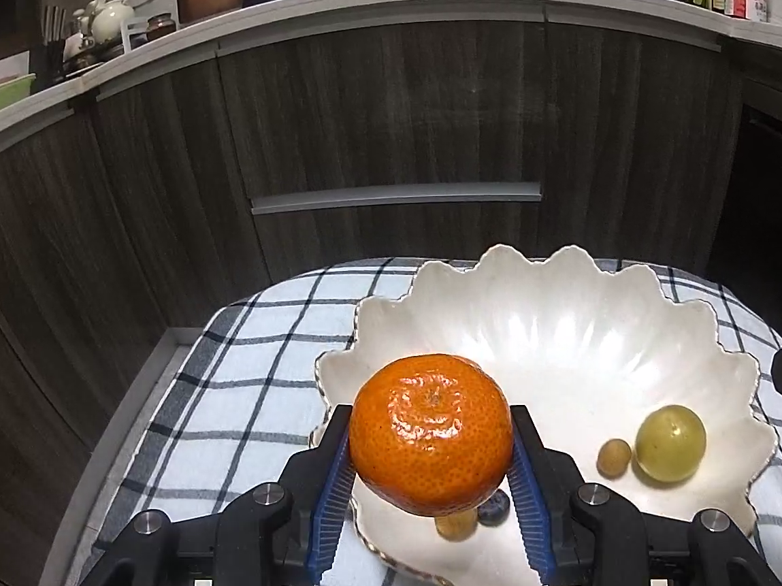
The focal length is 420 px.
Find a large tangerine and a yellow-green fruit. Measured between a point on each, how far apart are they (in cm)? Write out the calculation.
Large tangerine: pixel (431, 433), depth ~ 9.2 cm
Yellow-green fruit: pixel (670, 444), depth ~ 20.5 cm
Gap in the image plane ~ 14.8 cm
Depth gap = 20.5 - 9.2 = 11.3 cm
Total distance = sqrt(gap in the image plane**2 + depth gap**2) = sqrt(14.8**2 + 11.3**2) = 18.6 cm
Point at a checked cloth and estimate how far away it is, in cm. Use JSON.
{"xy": [245, 383], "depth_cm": 32.1}
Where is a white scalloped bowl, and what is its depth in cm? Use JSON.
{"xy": [571, 337], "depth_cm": 32.6}
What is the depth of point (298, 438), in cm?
27.9
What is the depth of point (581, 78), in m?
0.616
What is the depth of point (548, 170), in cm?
73.2
